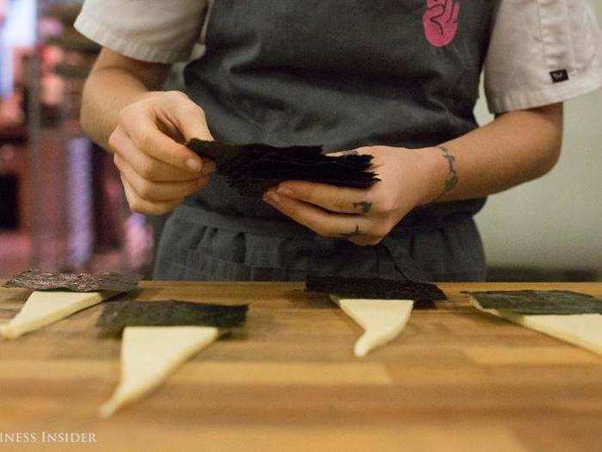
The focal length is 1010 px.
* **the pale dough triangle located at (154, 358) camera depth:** 79 cm
